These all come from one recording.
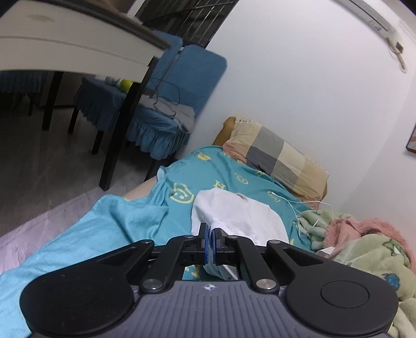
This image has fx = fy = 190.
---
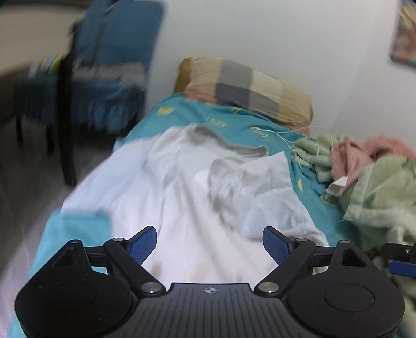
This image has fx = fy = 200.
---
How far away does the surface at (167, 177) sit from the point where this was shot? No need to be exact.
around 332 mm
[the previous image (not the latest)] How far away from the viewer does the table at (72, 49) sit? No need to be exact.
around 315 mm
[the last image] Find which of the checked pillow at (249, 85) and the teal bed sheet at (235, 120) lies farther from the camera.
the checked pillow
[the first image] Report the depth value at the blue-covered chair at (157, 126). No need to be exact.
around 990 mm
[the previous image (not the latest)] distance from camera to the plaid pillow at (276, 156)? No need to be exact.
around 1090 mm
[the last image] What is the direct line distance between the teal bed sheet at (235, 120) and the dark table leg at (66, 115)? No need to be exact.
around 656 mm
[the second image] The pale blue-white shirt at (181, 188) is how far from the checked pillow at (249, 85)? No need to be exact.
around 785 mm
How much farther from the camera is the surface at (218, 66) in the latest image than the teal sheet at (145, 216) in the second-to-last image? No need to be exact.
540 mm
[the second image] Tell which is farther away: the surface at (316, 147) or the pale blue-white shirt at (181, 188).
the surface at (316, 147)
